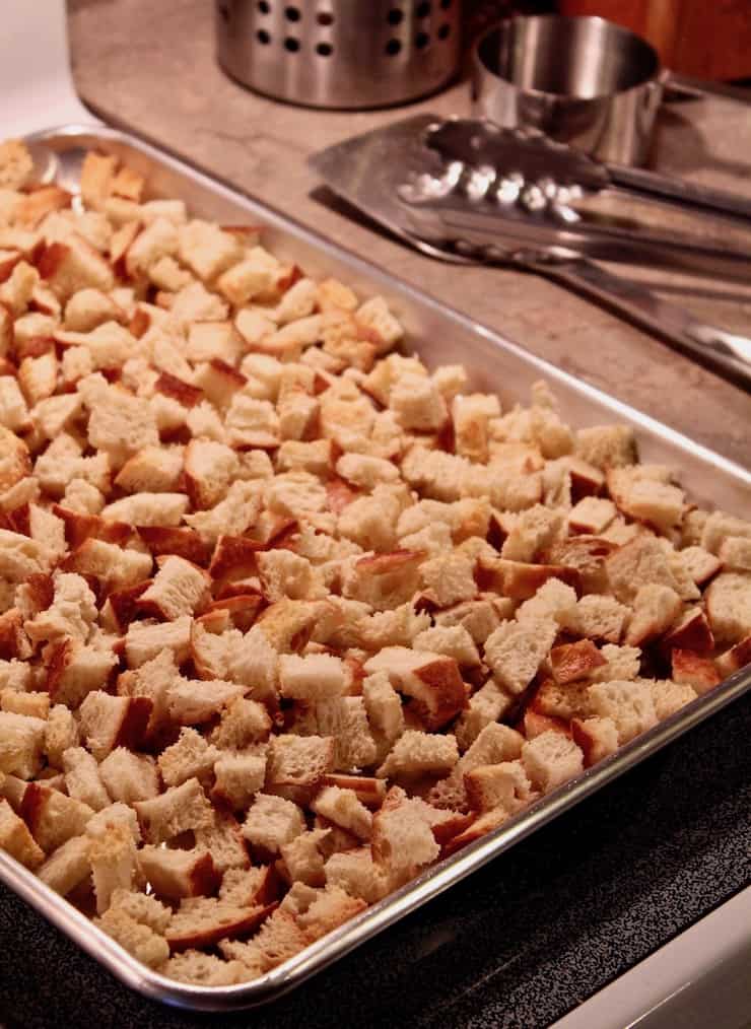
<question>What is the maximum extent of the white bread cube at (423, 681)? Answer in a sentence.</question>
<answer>The longest measurement of the white bread cube at (423, 681) is around 29 mm.</answer>
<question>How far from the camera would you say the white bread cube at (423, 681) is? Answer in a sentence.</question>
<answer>The camera is separated from the white bread cube at (423, 681) by 671 mm.</answer>
